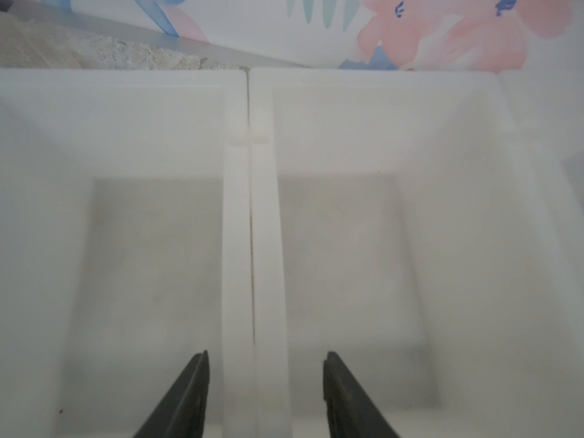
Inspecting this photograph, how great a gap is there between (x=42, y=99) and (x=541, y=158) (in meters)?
0.225

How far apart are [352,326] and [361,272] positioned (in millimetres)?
34

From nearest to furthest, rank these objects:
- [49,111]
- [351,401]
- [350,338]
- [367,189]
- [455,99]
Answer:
[351,401] < [49,111] < [455,99] < [350,338] < [367,189]

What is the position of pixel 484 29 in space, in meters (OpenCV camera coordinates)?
(0.144, -0.135, 0.208)

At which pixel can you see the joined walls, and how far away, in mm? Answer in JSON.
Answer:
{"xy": [254, 227], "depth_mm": 92}

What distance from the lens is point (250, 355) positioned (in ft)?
0.256

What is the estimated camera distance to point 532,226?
0.110 m

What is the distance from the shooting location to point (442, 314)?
16.3 cm

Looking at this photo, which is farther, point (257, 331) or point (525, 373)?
point (525, 373)

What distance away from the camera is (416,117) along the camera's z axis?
147mm

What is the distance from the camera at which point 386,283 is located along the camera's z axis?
6.88 inches

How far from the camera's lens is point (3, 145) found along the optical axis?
0.098 metres

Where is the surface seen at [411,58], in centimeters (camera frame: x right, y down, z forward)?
(10.3, -13.2, 23.3)

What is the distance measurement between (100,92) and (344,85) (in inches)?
4.52

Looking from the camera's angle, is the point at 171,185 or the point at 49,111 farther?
the point at 171,185

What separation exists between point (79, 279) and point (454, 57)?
33.0 cm

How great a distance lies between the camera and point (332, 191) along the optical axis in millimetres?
191

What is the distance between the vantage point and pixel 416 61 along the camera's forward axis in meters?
0.234
